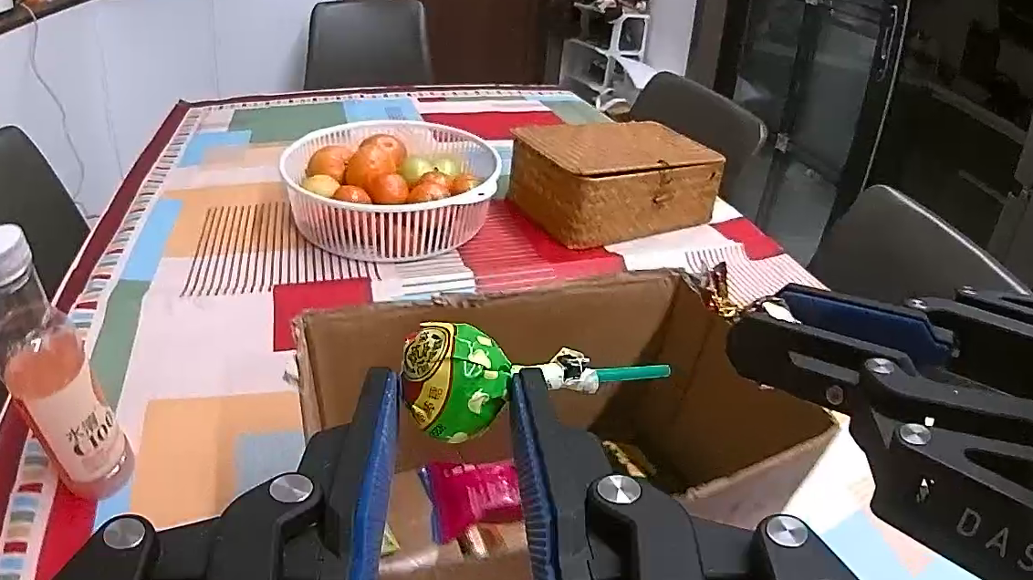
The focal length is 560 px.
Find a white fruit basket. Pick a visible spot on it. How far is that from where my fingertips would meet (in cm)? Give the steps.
Where the fingertips would meet: pixel (451, 389), depth ≈ 13.1 cm
White fruit basket: pixel (396, 233), depth ≈ 56.0 cm
Forward = object depth − fingertip depth = 56.0 − 13.1 = 42.9 cm
Right of the fingertips ≈ -5.6 cm
Down from the fingertips ≈ -4.4 cm
Total distance = √(forward² + right² + down²) = √(42.9² + (-5.6)² + (-4.4)²) = 43.5 cm
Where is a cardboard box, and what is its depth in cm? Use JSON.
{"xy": [741, 443], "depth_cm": 28.0}
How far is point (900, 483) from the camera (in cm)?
6.8
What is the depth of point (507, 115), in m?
1.04
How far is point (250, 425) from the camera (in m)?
0.38
